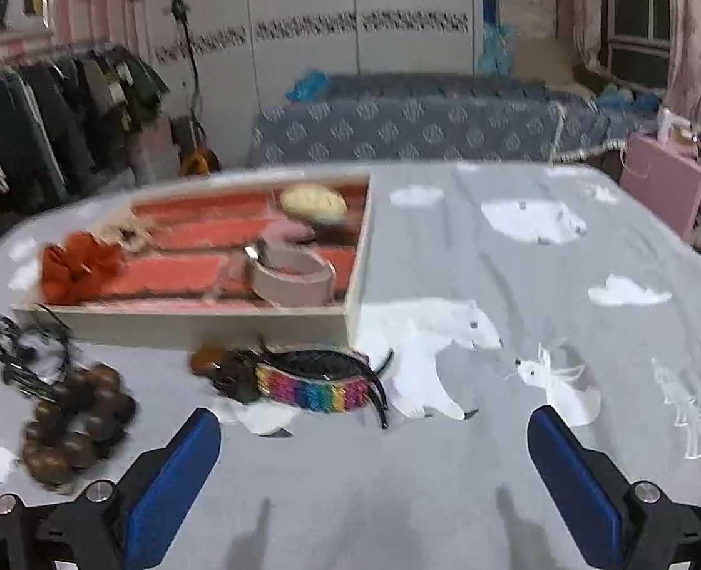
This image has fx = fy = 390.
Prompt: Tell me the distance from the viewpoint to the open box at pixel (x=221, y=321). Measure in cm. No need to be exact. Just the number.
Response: 23

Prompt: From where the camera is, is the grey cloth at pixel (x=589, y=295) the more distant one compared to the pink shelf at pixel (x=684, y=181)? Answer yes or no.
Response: No

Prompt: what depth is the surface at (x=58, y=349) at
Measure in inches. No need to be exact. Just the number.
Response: 10

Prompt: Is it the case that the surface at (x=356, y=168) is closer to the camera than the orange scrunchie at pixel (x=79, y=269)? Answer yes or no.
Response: No

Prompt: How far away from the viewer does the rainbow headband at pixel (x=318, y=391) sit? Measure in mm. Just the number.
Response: 194

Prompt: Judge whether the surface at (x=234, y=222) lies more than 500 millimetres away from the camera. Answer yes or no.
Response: No

